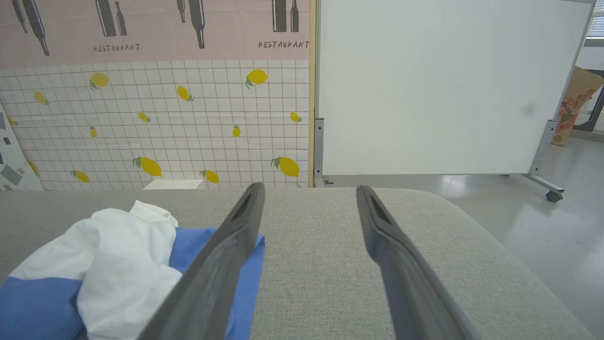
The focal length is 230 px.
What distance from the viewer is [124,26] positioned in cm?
77.0

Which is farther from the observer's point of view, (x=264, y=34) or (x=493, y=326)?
(x=264, y=34)

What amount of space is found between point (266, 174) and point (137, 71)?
24.44 inches

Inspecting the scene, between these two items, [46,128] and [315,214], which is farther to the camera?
[46,128]

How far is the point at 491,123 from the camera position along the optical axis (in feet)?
3.54

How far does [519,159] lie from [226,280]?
158.6cm

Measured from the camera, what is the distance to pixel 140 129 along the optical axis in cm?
92.3

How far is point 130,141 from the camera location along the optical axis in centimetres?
94.3

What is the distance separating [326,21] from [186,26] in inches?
20.34

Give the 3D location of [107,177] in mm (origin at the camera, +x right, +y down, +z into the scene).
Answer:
(-867, 36, 1012)

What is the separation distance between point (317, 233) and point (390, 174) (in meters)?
0.97

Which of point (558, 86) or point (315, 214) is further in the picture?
point (558, 86)

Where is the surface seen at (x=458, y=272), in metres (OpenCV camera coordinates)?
(0.204, 0.134, 0.295)

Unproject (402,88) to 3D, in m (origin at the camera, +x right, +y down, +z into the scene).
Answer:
(0.444, -0.357, 1.013)

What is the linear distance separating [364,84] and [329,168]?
1.384ft

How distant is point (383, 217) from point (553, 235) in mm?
1238

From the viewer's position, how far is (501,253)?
0.34 m

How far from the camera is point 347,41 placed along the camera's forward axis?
936 millimetres

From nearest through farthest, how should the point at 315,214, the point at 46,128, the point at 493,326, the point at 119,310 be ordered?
1. the point at 119,310
2. the point at 493,326
3. the point at 315,214
4. the point at 46,128

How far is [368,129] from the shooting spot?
3.568ft

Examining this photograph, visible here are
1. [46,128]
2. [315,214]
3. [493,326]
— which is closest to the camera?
[493,326]

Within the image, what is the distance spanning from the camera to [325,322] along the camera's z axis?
0.23m

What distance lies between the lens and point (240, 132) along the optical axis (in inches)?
36.66
